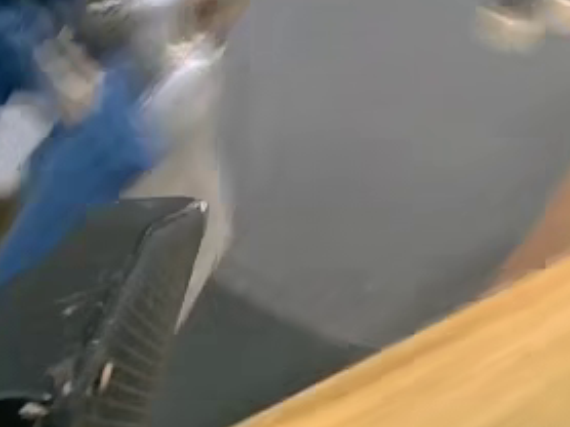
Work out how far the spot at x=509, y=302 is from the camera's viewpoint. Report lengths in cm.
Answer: Estimated at 47.3 centimetres.
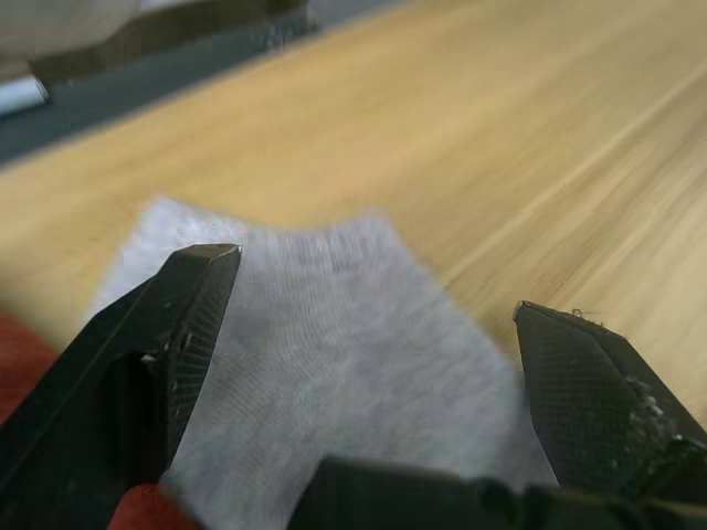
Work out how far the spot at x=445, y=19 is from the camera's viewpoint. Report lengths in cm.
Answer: Estimated at 21.2 centimetres.
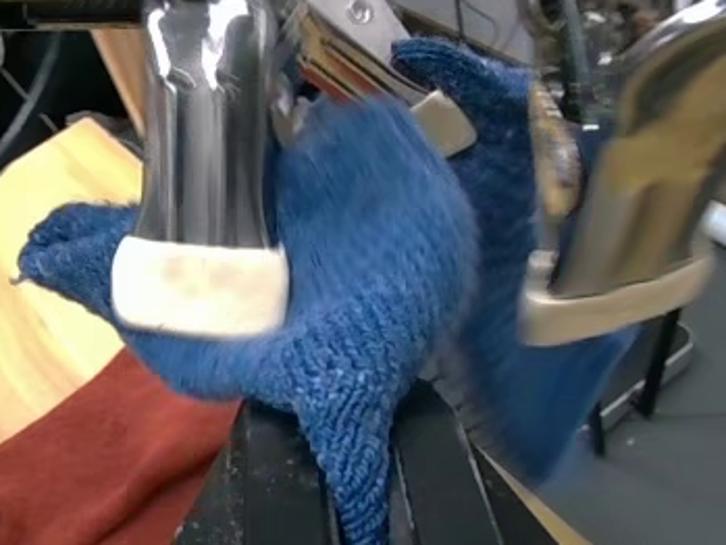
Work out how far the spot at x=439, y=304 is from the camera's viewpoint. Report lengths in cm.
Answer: Estimated at 8.0 centimetres.
